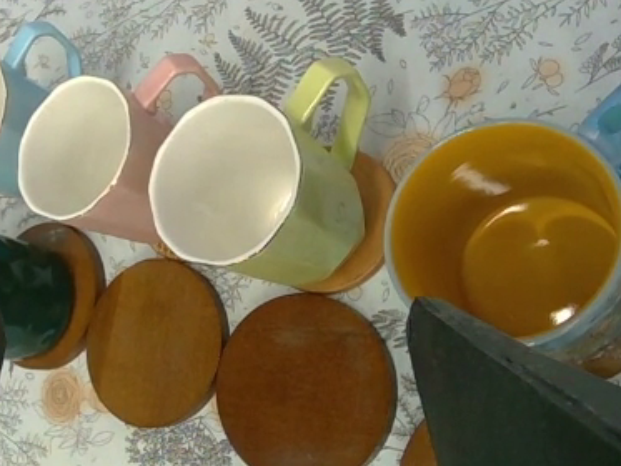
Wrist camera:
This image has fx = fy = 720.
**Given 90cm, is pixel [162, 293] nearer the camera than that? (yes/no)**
yes

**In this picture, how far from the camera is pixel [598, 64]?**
39.6cm

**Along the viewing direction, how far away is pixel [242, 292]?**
45.4cm

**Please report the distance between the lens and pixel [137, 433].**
46.6cm

